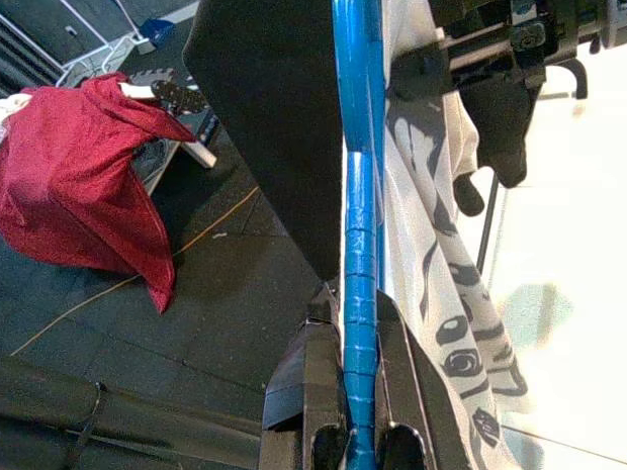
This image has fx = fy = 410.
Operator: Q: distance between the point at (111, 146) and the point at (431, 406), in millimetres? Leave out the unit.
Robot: 1225
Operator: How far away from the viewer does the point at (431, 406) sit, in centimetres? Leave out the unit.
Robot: 7
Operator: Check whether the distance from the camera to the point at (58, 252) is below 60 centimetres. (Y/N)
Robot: N.
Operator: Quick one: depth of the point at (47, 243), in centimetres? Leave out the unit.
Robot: 133
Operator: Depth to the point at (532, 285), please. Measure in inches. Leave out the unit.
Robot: 32
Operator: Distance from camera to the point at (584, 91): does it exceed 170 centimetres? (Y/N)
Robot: N.
